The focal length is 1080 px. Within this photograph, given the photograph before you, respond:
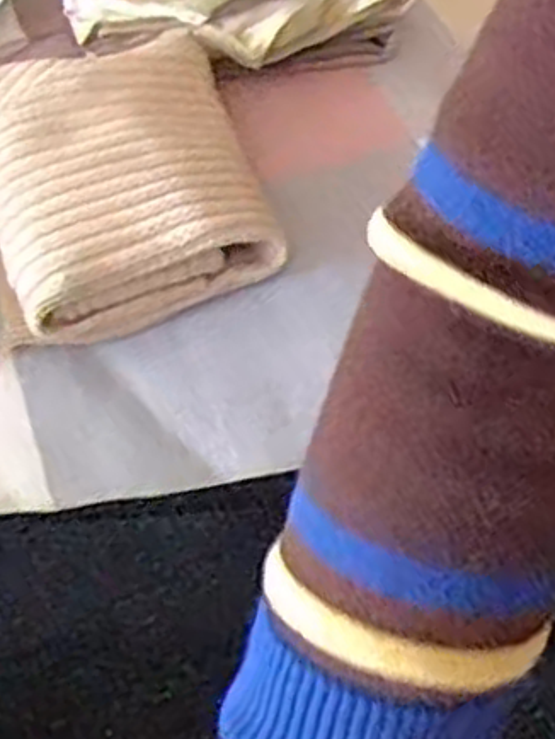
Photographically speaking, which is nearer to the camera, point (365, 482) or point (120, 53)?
point (365, 482)

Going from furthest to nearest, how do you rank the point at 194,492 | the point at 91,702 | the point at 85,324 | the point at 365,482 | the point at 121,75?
the point at 121,75, the point at 85,324, the point at 194,492, the point at 91,702, the point at 365,482

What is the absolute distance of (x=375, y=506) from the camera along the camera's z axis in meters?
0.298

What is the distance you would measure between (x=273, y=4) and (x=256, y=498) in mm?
388

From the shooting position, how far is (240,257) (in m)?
0.656

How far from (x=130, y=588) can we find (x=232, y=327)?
18.0 cm

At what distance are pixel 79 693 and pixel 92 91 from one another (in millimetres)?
388

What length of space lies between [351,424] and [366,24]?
1.802ft

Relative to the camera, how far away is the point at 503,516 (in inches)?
11.68

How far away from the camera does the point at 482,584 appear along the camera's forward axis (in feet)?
0.991

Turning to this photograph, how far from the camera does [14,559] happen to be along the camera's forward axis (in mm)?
560

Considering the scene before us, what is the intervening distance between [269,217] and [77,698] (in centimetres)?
29.5

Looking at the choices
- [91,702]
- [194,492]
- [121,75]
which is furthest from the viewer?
[121,75]

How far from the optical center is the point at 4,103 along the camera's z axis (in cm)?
70.2

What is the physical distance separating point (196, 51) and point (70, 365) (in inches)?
10.05

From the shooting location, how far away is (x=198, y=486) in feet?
1.930

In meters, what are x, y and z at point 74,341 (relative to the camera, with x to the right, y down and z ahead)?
(-0.122, -0.017, 0.650)

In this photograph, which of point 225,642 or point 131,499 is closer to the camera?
point 225,642

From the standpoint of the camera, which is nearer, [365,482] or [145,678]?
[365,482]

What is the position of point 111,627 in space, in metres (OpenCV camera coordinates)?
(-0.081, 0.125, 0.535)

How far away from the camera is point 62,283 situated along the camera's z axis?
0.619 m

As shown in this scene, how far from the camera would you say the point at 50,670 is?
0.524 meters

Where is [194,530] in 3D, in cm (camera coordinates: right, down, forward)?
(-4.2, 8.2, 56.2)
